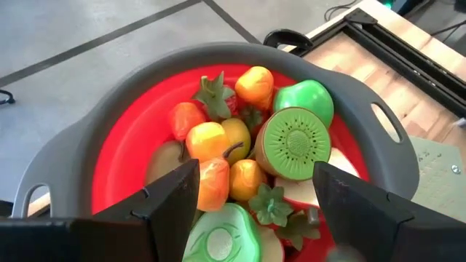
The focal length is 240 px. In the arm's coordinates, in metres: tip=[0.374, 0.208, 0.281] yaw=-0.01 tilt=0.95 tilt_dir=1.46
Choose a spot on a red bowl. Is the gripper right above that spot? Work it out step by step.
Red bowl: at (109, 167)
Spot straight below the gripper: (240, 206)
Offset right in the picture ≈ -0.085 m
Offset up in the picture ≈ 0.021 m
Picture right, in the arm's axes = (cos(yaw), sin(yaw)) = (cos(-0.01), sin(-0.01)) = (1.000, -0.010)
Picture up, in the arm's axes = (-sin(yaw), cos(yaw)) = (0.010, 1.000)
Move = offset right × picture right + offset up × picture up = -0.085 × (1.000, -0.010) + 0.021 × (0.010, 1.000) = (-0.085, 0.022) m
Target = tip + move = (0.374, 0.208) + (-0.085, 0.022) = (0.289, 0.230) m
Distance to move = √((-0.085)² + 0.022²) = 0.088 m
Lined up (within 0.02 m)? 0.088 ≥ 0.02, so no
